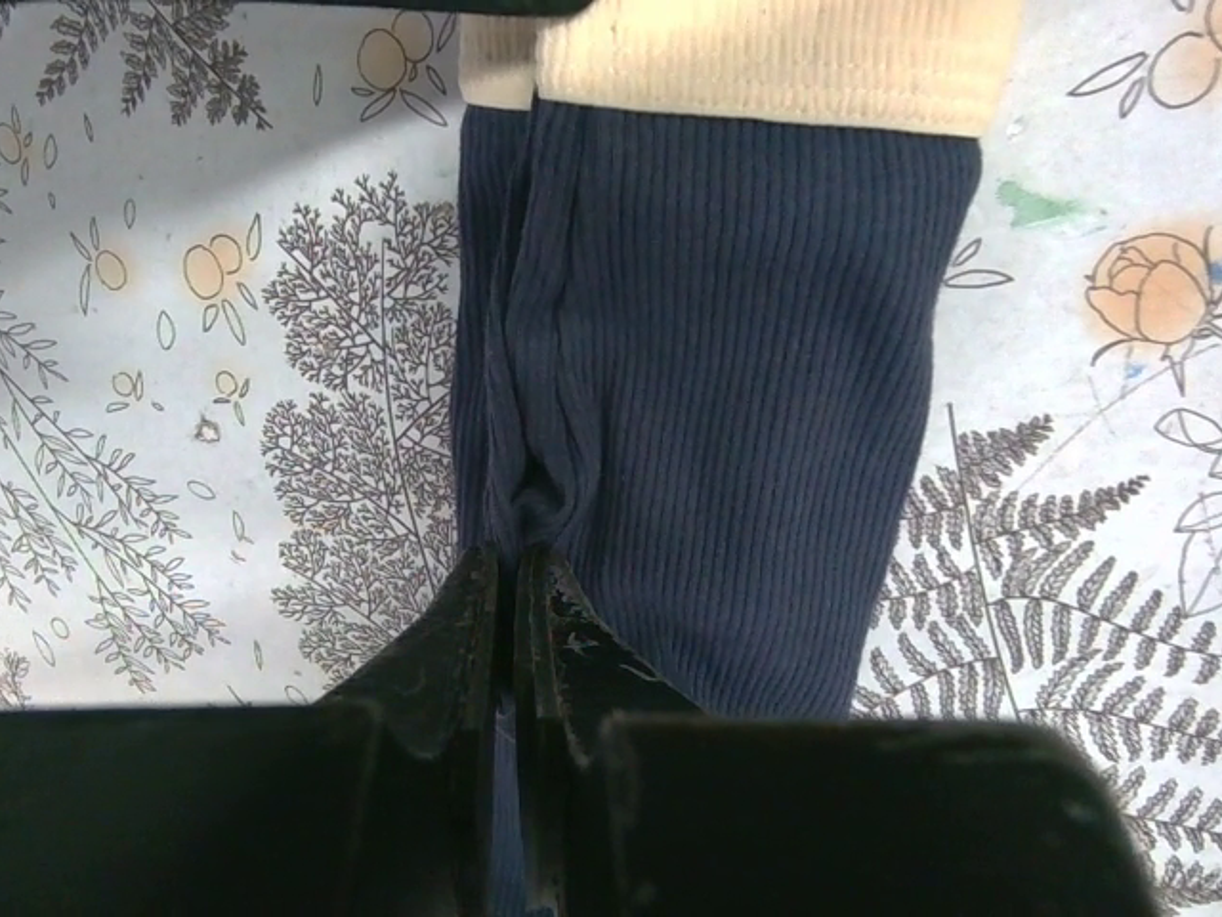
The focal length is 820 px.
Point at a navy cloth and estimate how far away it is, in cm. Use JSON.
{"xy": [705, 256], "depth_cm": 12.7}
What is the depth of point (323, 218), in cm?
16.4
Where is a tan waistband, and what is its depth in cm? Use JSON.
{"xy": [890, 65], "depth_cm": 11.2}
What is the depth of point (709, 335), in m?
0.13
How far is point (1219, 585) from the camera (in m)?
0.14
